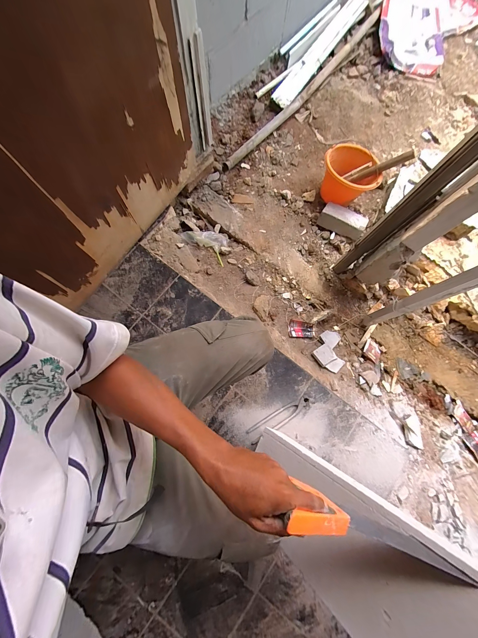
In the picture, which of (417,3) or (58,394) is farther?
(417,3)

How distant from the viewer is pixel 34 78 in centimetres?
34.6

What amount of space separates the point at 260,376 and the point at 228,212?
757 mm

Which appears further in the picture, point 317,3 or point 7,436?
point 317,3

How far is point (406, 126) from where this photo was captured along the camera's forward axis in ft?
4.147

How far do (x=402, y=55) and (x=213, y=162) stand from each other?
1.321m

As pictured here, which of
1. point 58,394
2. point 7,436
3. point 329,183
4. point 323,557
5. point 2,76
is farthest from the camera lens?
point 329,183

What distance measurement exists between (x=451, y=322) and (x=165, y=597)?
1370mm

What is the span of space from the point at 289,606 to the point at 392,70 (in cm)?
239.7

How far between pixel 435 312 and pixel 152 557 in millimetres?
1326

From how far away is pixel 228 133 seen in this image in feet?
3.762

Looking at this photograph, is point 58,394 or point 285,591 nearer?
point 58,394

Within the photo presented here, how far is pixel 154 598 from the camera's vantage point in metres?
0.648

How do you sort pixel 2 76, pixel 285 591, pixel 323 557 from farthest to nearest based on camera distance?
pixel 285 591 → pixel 323 557 → pixel 2 76

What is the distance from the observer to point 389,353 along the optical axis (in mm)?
994

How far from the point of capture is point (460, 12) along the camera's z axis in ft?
4.858

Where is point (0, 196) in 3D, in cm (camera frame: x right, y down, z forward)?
(-51.2, -26.2, 50.4)

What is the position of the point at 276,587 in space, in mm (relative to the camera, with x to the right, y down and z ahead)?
(108, 771, 674)

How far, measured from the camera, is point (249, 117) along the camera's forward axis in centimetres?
119.2

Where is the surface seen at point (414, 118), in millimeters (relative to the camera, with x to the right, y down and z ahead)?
(956, -1094, 1283)

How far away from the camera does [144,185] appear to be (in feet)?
2.443

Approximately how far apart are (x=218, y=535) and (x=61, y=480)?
14.17 inches

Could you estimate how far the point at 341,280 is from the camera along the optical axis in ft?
3.334
